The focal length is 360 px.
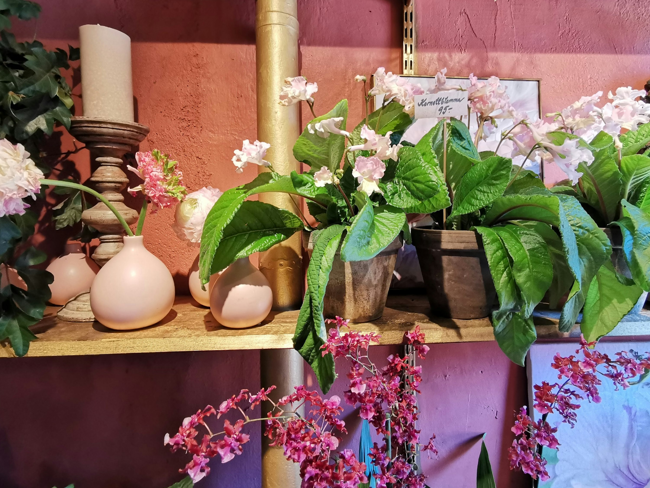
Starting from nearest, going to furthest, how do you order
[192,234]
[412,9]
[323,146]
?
[323,146]
[192,234]
[412,9]

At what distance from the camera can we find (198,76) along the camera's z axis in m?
0.97

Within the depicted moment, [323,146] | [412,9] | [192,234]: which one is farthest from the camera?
[412,9]

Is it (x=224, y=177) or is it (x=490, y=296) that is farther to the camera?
(x=224, y=177)

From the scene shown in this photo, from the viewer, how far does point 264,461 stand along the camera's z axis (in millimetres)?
887

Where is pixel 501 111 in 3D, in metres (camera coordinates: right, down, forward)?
(0.34, -0.25, 0.65)

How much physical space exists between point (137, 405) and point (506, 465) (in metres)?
1.04

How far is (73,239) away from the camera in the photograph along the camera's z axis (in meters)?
0.92

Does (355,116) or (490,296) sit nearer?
(490,296)

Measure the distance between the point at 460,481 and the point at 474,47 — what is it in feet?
4.09

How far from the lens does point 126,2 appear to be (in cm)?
96

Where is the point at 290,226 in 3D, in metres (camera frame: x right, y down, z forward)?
(-0.06, -0.04, 0.69)

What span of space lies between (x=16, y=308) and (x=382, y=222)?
2.21ft

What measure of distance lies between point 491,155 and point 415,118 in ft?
0.64

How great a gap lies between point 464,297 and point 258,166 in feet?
2.08

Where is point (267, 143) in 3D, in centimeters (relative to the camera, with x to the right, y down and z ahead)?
(-12, -23, 81)

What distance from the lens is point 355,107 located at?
99 cm

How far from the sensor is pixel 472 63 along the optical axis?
0.99 metres

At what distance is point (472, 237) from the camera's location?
24.2 inches

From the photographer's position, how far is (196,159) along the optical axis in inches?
38.9

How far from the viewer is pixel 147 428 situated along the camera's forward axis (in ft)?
3.37

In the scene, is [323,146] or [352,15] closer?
[323,146]

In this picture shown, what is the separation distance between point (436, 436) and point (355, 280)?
2.16 feet
